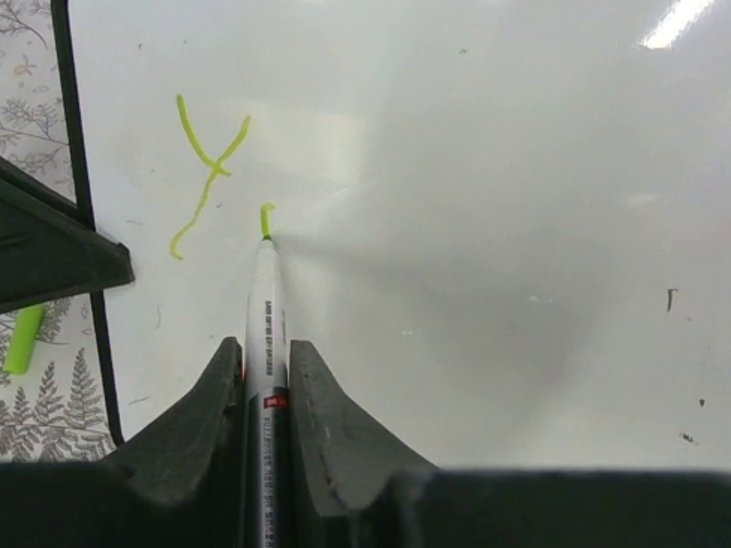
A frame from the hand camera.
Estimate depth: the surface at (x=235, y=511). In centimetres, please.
9.9 centimetres
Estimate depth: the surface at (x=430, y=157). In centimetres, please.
20.3 centimetres
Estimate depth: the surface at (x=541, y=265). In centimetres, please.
21.8 centimetres
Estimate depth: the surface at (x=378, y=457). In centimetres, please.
8.3 centimetres
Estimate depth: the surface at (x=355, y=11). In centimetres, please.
17.8 centimetres
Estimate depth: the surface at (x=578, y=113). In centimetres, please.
19.5 centimetres
